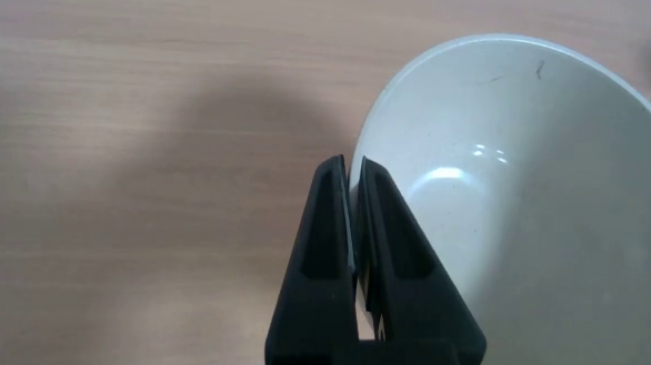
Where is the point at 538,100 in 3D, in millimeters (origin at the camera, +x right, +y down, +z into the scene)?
(91, -35, 155)

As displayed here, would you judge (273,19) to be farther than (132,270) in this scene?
Yes

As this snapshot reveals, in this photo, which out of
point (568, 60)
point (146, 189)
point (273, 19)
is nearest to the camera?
point (568, 60)

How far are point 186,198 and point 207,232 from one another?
2.3 centimetres

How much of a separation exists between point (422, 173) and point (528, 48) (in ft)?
0.211

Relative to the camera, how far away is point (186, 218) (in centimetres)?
18.7

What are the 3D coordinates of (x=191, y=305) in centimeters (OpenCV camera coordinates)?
(-6.2, 5.7, 16.6)

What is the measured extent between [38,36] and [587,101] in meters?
0.300

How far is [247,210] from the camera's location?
0.656ft

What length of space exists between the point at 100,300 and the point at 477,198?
0.177 metres

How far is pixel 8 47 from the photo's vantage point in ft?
0.692

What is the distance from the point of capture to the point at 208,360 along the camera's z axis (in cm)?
15.8

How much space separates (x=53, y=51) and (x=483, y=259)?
0.888 feet

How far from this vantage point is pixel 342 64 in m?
0.293

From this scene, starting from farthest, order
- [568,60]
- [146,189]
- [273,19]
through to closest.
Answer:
[273,19] > [146,189] > [568,60]

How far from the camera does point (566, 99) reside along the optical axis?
15.2 cm

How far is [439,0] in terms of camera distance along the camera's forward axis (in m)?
0.411

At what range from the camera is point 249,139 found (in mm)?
227

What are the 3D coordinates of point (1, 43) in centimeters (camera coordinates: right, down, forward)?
(-19.1, -8.2, 21.1)

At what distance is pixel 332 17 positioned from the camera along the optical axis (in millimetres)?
326

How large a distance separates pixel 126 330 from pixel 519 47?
0.652 feet

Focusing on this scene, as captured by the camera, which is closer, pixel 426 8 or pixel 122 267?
pixel 122 267

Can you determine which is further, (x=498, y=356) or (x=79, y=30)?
(x=79, y=30)
